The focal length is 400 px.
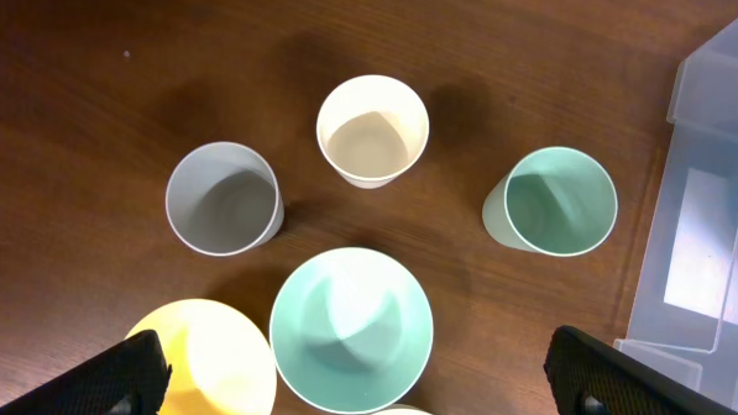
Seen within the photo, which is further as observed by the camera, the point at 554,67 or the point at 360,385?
the point at 554,67

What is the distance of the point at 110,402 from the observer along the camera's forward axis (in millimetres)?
74

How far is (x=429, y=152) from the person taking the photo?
36.5 cm

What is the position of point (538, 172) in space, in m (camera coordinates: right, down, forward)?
(0.136, -0.028, 0.324)

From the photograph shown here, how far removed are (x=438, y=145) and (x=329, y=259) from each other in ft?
0.478

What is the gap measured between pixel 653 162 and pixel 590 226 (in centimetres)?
13.4

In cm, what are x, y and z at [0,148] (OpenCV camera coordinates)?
(-33.7, -5.4, 35.7)

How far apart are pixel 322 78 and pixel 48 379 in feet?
1.153

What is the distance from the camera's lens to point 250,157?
0.284m

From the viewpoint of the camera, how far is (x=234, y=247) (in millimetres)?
322

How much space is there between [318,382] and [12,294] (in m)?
0.277

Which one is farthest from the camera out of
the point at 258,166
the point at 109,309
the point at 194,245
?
the point at 109,309

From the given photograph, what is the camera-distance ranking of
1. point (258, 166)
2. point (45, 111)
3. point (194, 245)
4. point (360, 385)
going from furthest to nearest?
1. point (45, 111)
2. point (360, 385)
3. point (258, 166)
4. point (194, 245)

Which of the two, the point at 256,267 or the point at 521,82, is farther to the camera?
the point at 521,82

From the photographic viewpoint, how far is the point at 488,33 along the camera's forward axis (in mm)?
385

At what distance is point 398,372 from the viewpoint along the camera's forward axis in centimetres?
31.1

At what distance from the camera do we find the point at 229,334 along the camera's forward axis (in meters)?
0.333

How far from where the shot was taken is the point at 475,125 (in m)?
0.370

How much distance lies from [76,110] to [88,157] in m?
0.048

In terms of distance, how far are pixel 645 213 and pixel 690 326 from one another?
102 millimetres

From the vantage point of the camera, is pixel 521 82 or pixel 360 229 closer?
pixel 360 229

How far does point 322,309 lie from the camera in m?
0.339

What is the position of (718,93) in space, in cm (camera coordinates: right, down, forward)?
(32.5, -10.6, 37.6)
